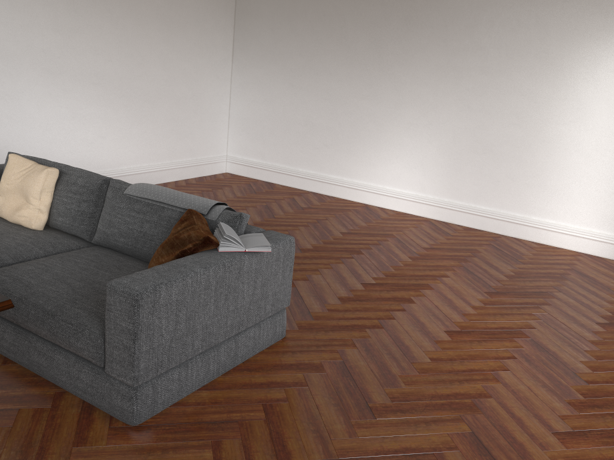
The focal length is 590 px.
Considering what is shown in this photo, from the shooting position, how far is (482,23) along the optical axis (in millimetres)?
6258

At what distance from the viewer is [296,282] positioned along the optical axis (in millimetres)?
4528

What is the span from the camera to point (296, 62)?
7514 millimetres

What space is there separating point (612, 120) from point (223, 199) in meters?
4.13

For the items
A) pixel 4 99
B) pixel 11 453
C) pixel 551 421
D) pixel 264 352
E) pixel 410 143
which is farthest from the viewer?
pixel 410 143

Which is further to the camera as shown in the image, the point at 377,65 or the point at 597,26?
the point at 377,65

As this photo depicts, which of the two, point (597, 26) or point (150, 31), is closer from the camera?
point (597, 26)

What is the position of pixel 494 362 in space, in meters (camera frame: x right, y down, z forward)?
(1.13, 0.80, 3.57)

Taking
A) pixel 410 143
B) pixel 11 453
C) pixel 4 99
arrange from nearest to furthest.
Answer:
pixel 11 453 → pixel 4 99 → pixel 410 143

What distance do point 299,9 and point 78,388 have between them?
5.83 meters

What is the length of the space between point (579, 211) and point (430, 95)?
6.62ft

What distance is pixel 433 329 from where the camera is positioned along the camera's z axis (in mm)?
3952

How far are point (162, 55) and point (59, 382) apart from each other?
16.3 feet

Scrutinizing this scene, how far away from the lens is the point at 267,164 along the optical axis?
316 inches

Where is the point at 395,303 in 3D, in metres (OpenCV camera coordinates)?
(0.65, 0.54, 4.32)

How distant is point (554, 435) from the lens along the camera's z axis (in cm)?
290

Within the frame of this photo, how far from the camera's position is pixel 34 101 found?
569 cm

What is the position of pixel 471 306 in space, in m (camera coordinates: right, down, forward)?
(1.22, 0.57, 4.41)

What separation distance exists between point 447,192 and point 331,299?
119 inches

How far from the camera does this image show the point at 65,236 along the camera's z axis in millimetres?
3902

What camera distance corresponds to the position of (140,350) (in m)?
2.55

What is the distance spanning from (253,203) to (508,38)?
10.6 feet

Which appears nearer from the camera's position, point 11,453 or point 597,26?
point 11,453
